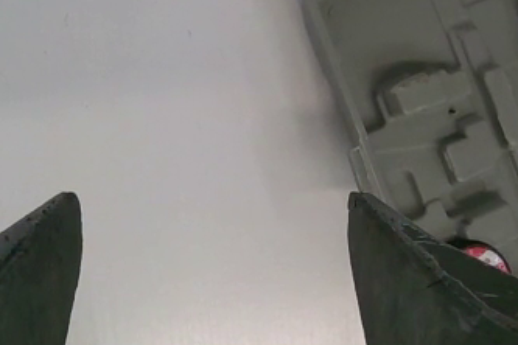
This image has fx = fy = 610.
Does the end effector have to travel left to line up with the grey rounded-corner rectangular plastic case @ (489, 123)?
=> no
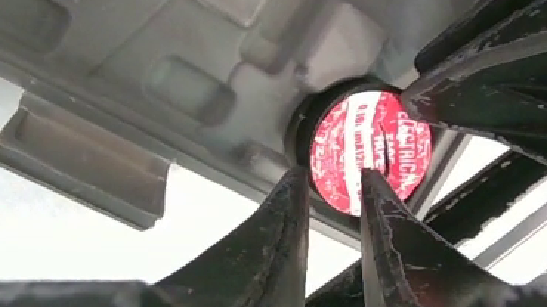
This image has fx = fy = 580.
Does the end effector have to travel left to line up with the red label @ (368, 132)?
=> no
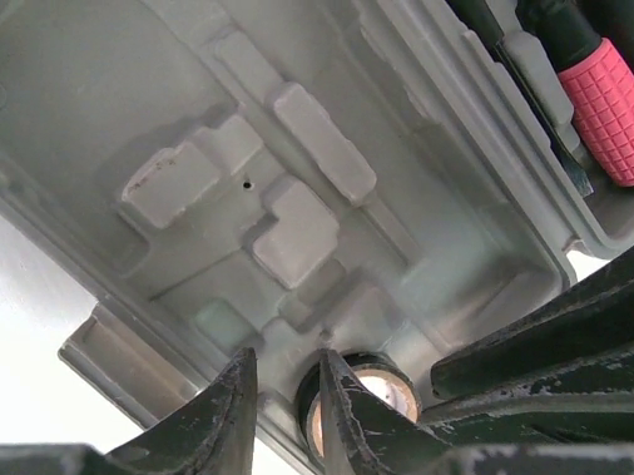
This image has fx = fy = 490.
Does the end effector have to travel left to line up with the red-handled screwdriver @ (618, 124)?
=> no
